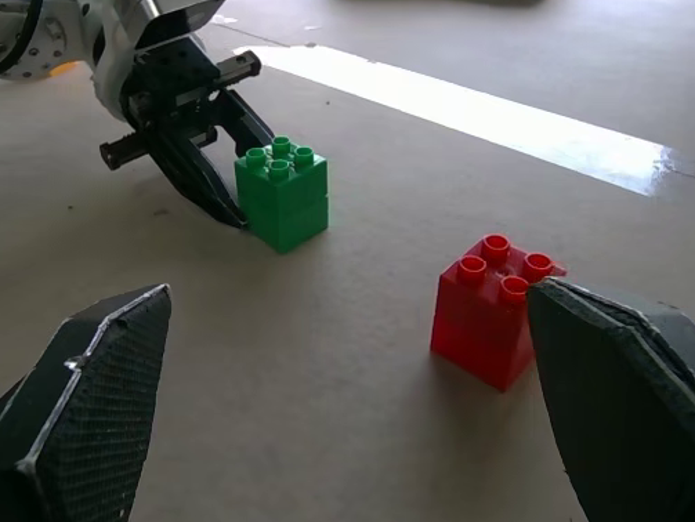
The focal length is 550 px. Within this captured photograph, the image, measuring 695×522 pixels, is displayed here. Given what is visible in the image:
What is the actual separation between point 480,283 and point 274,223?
0.318 ft

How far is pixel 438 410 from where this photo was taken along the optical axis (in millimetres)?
183

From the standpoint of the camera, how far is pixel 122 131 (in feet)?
1.126

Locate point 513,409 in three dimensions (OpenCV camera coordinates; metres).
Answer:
(0.054, 0.048, 0.184)

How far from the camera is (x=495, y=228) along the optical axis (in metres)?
0.259

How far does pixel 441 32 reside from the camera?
1.544 feet

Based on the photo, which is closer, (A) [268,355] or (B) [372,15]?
(A) [268,355]

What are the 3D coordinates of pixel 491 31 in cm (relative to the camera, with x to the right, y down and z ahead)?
(12.2, -19.6, 46.8)

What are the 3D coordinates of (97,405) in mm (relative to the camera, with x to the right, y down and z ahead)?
(-32, 19, 69)

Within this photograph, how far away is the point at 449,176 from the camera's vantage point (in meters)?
0.295

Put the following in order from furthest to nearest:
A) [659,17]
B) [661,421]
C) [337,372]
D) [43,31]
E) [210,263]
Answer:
[659,17]
[43,31]
[210,263]
[337,372]
[661,421]

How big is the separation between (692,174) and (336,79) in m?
0.231

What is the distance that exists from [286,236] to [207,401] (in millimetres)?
85

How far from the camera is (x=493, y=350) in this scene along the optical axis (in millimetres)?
185

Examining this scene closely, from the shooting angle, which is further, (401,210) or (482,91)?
(482,91)

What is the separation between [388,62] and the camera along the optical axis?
0.421 metres

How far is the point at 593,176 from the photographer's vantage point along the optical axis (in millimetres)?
291

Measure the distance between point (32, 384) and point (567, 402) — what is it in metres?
0.077

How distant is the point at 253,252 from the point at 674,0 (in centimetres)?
49.1

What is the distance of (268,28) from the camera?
49.8cm

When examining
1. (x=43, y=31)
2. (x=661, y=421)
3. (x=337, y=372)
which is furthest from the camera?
(x=43, y=31)

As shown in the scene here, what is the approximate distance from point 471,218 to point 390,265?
0.052m
